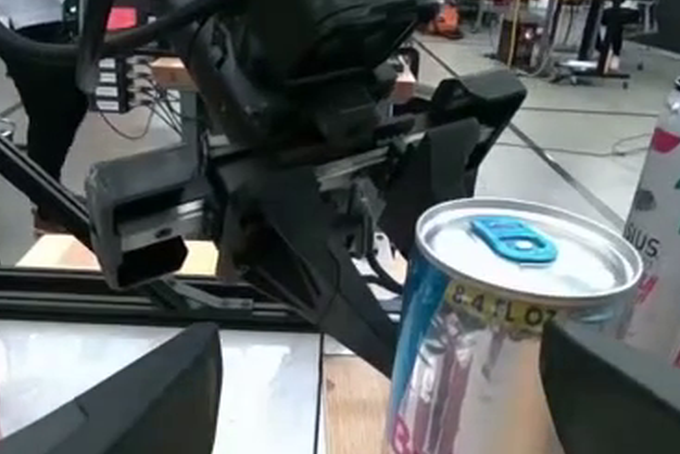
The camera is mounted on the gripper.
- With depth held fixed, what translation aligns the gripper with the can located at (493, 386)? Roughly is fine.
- right 3 centimetres and down 2 centimetres
